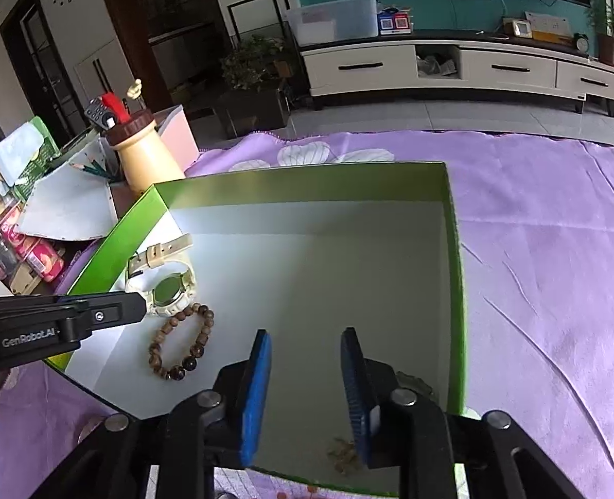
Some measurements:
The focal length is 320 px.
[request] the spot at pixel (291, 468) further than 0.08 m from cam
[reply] Yes.
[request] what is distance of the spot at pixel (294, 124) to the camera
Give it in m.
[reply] 1.669
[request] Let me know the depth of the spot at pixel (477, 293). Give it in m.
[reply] 0.209
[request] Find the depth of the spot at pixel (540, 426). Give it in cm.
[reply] 12.9
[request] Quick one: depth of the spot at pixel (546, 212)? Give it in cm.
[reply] 24.5
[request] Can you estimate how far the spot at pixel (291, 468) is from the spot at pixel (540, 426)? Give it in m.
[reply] 0.153
